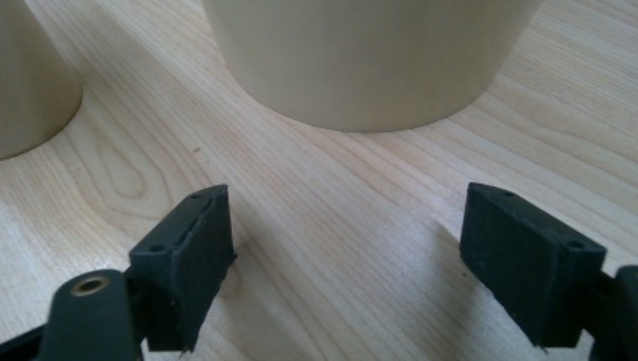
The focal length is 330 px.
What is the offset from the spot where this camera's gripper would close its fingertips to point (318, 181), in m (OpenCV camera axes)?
(-0.009, -0.006, 0.004)

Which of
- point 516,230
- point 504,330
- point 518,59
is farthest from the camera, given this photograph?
point 518,59

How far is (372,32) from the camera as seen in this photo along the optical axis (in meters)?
0.089

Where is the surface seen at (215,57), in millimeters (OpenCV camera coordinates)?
(-47, -56, 149)

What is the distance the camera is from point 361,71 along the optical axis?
0.333 feet

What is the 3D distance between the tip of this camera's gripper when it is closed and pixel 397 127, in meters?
0.037

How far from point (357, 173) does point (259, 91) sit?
5.1 centimetres

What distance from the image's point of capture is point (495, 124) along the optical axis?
0.424ft

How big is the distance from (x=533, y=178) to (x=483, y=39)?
0.173ft

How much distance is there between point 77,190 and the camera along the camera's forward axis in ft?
0.377

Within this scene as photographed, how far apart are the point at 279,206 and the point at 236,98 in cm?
5.4

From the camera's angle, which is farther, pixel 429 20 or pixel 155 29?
pixel 155 29

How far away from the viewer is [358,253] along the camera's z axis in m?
0.103

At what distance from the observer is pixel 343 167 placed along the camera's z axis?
0.119 meters

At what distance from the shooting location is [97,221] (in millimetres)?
109

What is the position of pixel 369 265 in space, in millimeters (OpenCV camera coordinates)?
(16, 27, 102)

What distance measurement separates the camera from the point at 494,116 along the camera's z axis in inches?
5.16

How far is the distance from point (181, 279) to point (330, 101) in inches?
3.04

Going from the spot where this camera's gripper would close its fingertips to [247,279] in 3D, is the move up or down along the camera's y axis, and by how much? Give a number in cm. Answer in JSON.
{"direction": "down", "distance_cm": 2.4}

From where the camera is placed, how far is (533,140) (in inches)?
4.93

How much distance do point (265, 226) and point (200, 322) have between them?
0.142 feet

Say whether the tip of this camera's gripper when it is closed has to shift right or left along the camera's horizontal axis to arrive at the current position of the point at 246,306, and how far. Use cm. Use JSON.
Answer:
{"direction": "left", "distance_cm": 3.0}

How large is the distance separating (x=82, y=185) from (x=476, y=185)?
0.129m

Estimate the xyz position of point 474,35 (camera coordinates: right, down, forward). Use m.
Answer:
(0.047, -0.043, 0.097)

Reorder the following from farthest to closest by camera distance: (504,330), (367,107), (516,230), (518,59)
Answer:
(518,59)
(367,107)
(504,330)
(516,230)

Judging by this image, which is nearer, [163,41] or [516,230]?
[516,230]

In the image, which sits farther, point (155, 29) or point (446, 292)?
point (155, 29)
